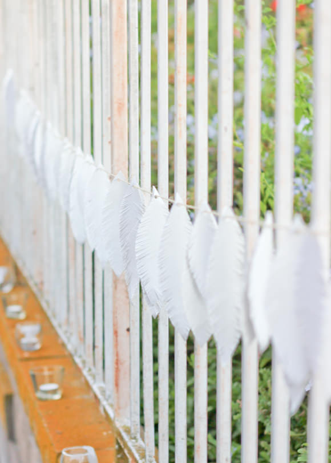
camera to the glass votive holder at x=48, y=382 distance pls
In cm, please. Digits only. 204.5
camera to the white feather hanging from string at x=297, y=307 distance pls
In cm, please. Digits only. 110.3
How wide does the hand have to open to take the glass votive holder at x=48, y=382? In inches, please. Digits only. 2.4
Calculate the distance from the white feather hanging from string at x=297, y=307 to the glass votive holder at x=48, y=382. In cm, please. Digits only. 102.5
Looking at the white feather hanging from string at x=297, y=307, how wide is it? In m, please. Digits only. 0.055
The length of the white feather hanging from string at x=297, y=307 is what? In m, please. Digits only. 0.196
